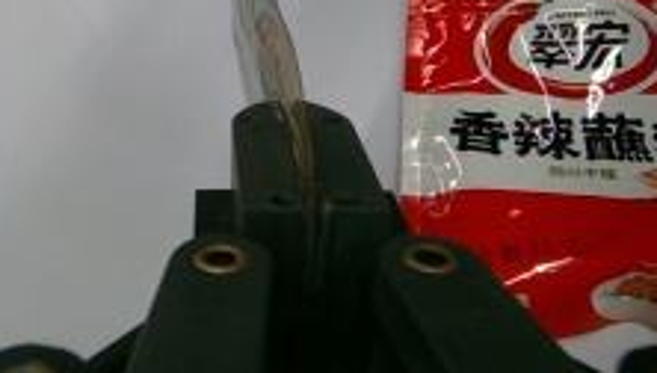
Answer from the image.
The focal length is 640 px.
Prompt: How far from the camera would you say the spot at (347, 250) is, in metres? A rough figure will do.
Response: 0.09 m

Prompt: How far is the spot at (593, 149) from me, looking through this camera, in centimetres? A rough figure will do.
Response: 31 cm

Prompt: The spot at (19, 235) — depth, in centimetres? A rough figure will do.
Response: 31 cm

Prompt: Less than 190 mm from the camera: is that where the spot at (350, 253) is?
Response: yes

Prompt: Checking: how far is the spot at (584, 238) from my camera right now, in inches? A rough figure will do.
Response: 11 in

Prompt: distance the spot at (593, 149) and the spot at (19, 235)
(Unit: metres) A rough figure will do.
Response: 0.28 m

